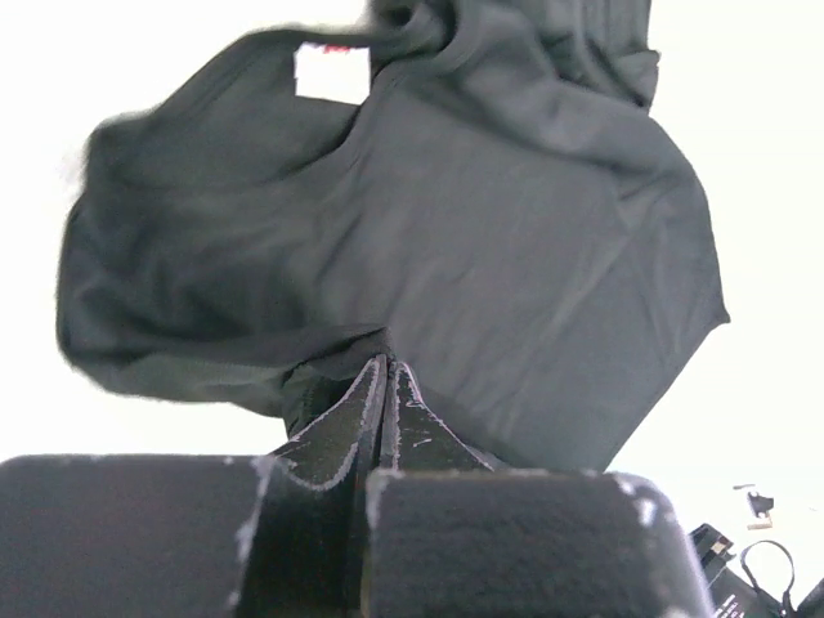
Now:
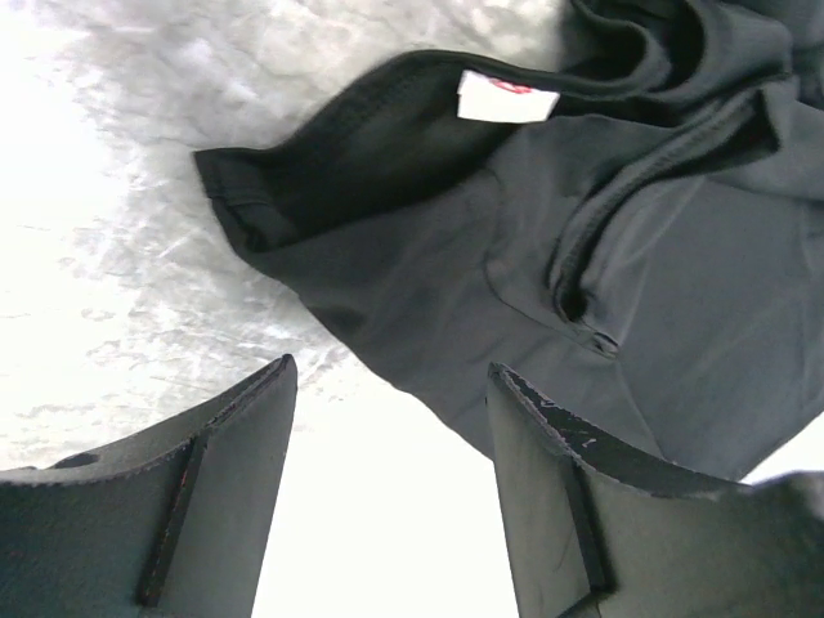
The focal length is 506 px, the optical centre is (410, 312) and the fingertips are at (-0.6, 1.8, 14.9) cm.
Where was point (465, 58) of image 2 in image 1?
[294, 34]
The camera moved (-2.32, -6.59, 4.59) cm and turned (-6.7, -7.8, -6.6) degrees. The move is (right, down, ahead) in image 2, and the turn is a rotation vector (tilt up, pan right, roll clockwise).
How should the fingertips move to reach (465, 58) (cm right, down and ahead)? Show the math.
Match in image 1: (294, 34)
Lens distortion: small
Corrected for the turn = (294, 34) rotated by (6.7, 7.8, 6.6) degrees = (396, -51)
Shift in y = -51 - 58 = -109 px
Pixels from centre = -51 - 312 = -363 px
Depth = (focal length * move down - pixels from centre * move ahead) / shift = (506 * (-6.59) - (-363) * 4.59) / (-109) = (-3334.54 - (-1666.17)) / (-109) = -1668.37 / (-109) = 15.3 cm
Right of the camera = (x - centre x) * depth / focal length = (465 - 410) * 15.3 / 506 = 1.7 cm
Down from the camera = (y - centre y) * depth / focal length = (58 - 312) * 15.3 / 506 = -7.7 cm
From the fingertips = (right, down, depth) - fingertips = (1.7, -7.7, 15.3) - (-0.6, 1.8, 14.9) = (2.3, -9.5, 0.4) cm
Would the fingertips close on that exact spot? no
